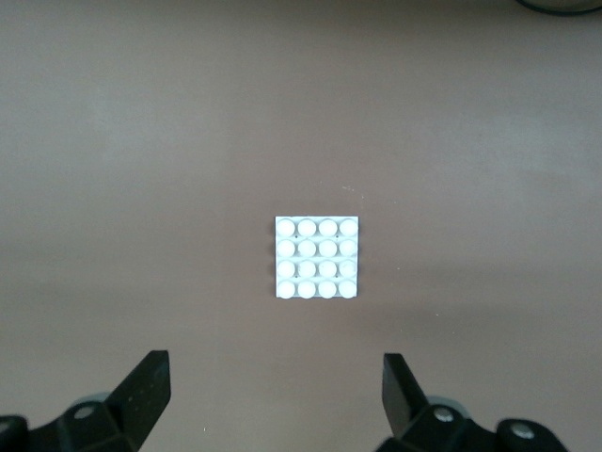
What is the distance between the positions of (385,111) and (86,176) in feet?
1.518

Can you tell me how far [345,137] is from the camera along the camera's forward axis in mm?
549

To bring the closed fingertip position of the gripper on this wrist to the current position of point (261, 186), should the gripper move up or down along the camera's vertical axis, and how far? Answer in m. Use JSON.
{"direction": "up", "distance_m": 0.121}

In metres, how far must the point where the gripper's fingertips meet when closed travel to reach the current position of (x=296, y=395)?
0.486

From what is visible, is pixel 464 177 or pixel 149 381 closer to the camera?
pixel 149 381

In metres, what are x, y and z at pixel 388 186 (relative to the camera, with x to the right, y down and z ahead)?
(0.131, -0.062, 0.560)

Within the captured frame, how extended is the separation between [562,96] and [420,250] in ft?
1.036

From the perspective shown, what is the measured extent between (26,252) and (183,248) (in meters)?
0.244

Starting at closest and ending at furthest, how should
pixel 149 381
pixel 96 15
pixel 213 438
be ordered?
pixel 149 381 → pixel 96 15 → pixel 213 438

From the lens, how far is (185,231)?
0.562 meters

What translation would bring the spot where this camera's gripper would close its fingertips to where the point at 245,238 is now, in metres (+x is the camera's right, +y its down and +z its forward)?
(-0.078, -0.042, 0.402)

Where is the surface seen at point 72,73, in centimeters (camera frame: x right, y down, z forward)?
(-33.8, -22.5, 52.9)

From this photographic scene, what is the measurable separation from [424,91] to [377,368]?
1.451 ft

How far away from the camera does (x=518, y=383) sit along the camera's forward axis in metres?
0.602

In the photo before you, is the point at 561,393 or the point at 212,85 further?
the point at 561,393

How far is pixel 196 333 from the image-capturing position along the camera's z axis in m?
0.583

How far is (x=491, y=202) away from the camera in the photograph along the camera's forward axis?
56.5 centimetres

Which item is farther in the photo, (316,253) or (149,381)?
(316,253)

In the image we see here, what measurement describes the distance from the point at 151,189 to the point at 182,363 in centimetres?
28.3

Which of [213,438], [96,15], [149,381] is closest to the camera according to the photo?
[149,381]

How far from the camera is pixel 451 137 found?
0.551 m

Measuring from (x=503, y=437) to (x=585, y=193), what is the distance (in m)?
0.618

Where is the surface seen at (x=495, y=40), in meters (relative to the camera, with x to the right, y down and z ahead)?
(0.285, -0.278, 0.535)

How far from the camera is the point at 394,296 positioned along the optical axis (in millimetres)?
582

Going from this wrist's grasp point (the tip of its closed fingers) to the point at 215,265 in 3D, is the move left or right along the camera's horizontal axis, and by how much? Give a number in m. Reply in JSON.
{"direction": "left", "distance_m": 0.126}

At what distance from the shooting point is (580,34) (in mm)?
537

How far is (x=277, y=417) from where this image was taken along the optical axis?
603mm
